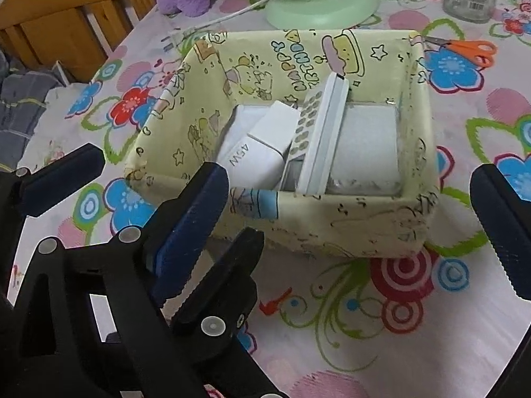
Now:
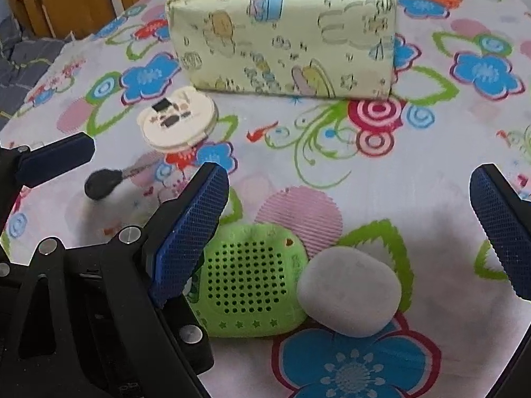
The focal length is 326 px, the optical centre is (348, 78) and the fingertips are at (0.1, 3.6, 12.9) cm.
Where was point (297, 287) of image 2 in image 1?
out of view
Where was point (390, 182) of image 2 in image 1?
[421, 366]
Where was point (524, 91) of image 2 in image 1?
out of view
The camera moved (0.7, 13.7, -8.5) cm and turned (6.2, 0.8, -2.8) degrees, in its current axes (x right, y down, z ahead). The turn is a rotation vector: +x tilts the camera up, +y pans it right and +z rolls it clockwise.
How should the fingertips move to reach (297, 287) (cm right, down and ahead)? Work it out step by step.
Same point in image 1: out of view, so can't triangulate
Estimated depth ≈ 14.0 cm
Right of the camera ≈ -2.6 cm
Down from the camera ≈ 10.7 cm
From the fingertips = (right, down, depth) - fingertips = (-2.6, 10.7, 14.0) - (0.1, 3.6, 12.9) = (-2.7, 7.1, 1.1) cm
Between the fingers? no
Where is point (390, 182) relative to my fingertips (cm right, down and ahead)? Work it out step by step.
Same point in image 1: (421, 366)
Lens distortion: too large to triangulate
Estimated depth ≈ 21.7 cm
Right of the camera ≈ 2.9 cm
Down from the camera ≈ 7.3 cm
From the fingertips = (right, down, depth) - fingertips = (2.9, 7.3, 21.7) - (0.1, 3.6, 12.9) = (2.8, 3.7, 8.8) cm
Between the fingers? no
